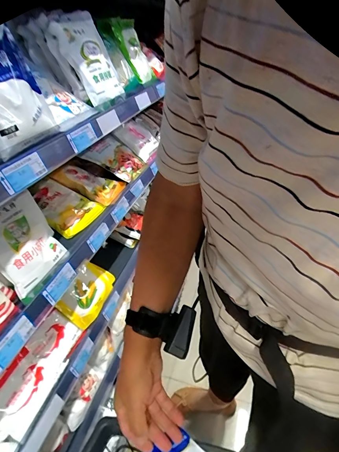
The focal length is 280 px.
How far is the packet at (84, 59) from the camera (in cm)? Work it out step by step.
Edges: (61, 14), (104, 102)
True size: about 21.1 cm
Apparent size = sqrt((104 - 61)^2 + (102 - 14)^2) = 98 px
Depth = focal length * true size / apparent size = 280 * 21.1 / 98 = 60.3 cm
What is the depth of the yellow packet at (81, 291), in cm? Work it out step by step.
Edges: (103, 268), (71, 322)
True size: about 16.3 cm
Apparent size = sqrt((103 - 71)^2 + (322 - 268)^2) = 63 px
Depth = focal length * true size / apparent size = 280 * 16.3 / 63 = 72.4 cm
